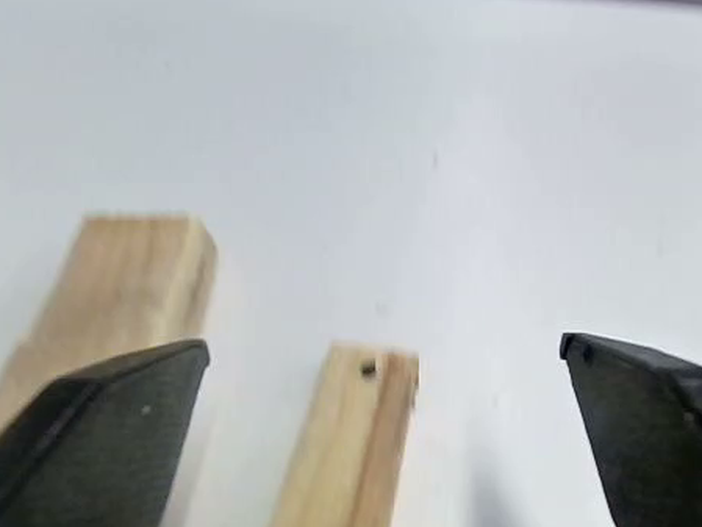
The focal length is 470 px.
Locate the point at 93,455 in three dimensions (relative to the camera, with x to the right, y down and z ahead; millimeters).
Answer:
(-34, 26, 66)

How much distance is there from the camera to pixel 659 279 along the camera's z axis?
0.543 feet

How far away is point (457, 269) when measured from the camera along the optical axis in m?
0.18

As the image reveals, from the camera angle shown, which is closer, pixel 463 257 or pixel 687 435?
pixel 687 435

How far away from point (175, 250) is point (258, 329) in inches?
1.40

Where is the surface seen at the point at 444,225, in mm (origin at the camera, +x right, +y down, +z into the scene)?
(38, -15, 192)

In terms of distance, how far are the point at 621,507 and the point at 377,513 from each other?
0.170 feet

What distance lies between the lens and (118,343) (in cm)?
13.5

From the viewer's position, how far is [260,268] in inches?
7.07

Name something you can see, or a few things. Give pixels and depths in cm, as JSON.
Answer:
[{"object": "short crossbar", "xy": [327, 493], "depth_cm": 10.6}]

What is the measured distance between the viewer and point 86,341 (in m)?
0.14

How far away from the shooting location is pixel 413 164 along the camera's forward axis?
217 mm

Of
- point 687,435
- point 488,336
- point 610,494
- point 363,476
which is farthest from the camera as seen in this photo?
point 488,336

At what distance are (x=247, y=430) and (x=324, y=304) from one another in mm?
50

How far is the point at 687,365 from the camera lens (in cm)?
6.4

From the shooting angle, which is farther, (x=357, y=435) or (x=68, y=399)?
(x=357, y=435)

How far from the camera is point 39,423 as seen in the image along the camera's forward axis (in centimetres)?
6.4

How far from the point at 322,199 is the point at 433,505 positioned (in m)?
0.13
